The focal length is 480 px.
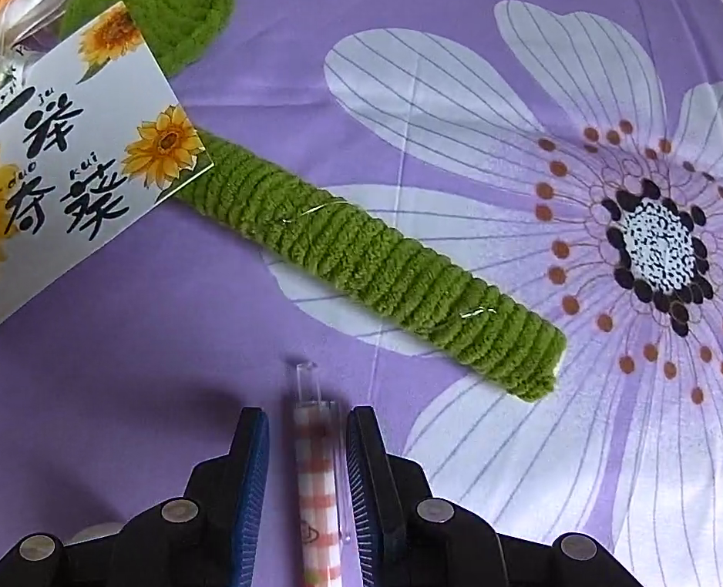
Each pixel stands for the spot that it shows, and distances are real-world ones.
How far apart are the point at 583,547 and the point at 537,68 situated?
6.62 inches

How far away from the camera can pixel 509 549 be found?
73mm

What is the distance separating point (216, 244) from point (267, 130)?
0.04 metres

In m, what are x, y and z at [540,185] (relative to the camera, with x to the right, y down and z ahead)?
(0.061, -0.036, 0.150)

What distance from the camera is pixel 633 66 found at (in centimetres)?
16.7

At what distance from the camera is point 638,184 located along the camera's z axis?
14.9 cm

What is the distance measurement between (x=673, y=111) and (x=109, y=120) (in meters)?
0.22

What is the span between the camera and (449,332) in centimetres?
12.0

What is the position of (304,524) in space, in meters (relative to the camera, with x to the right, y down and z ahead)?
(-0.015, 0.064, 0.121)

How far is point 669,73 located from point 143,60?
0.710 ft

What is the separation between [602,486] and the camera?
0.12m

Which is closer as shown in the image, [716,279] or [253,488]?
[253,488]

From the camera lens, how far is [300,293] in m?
0.14

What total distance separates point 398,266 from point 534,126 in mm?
84

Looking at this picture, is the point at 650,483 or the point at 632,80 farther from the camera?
the point at 632,80

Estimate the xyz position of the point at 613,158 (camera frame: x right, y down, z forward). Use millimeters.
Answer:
(94, -49, 153)

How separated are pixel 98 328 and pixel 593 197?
0.17m

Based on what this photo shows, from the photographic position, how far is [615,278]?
141mm

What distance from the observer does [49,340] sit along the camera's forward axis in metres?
0.14

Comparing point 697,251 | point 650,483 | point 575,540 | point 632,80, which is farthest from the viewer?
point 632,80

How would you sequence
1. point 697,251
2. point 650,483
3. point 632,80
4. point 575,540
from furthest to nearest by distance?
1. point 632,80
2. point 697,251
3. point 650,483
4. point 575,540

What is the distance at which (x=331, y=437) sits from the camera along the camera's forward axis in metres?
0.13

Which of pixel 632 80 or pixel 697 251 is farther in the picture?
pixel 632 80
